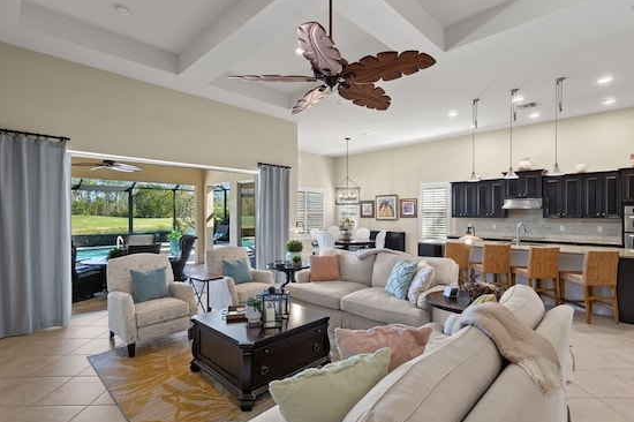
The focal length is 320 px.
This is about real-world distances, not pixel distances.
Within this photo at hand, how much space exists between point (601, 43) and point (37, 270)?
7.10 meters

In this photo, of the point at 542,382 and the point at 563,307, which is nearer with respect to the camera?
the point at 542,382

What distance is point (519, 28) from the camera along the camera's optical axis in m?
3.27

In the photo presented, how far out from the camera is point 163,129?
16.8 feet

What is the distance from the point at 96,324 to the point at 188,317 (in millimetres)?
1555

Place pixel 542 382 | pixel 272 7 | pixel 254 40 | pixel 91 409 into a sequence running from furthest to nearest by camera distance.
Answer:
pixel 254 40
pixel 272 7
pixel 91 409
pixel 542 382

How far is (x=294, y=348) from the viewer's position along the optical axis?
2.75 m

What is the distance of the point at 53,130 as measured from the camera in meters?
4.21

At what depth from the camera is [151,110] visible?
16.4 feet

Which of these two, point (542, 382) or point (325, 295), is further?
point (325, 295)

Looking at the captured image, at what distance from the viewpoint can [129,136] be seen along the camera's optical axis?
4774mm

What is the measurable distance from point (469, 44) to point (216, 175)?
7.56m

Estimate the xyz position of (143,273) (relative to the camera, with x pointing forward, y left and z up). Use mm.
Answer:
(3756, 1971, -725)

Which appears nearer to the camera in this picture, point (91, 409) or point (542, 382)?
point (542, 382)

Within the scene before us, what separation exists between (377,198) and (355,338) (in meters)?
8.35

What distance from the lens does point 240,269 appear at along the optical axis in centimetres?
452

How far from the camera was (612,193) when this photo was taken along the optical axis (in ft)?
18.6

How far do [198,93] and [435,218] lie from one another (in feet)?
20.4

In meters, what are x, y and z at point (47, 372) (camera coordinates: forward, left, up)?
(3.00, 2.45, -1.48)

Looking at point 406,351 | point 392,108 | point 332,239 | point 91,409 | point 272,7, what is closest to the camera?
point 406,351

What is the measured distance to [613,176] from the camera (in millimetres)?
5644

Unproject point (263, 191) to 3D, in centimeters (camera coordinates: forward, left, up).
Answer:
(631, 102, 35)

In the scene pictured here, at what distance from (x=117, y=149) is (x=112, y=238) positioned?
5.36 metres
